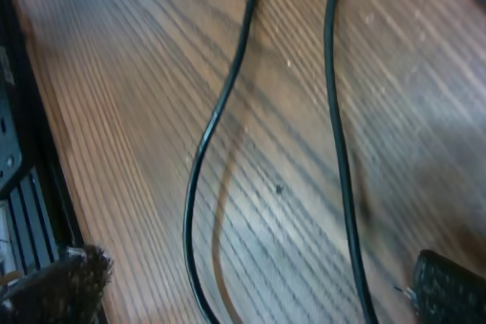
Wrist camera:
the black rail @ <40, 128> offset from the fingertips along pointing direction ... 18 centimetres.
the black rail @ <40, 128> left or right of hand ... Left.
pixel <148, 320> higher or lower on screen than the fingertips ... Lower.
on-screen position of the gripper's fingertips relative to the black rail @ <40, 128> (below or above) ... Below.
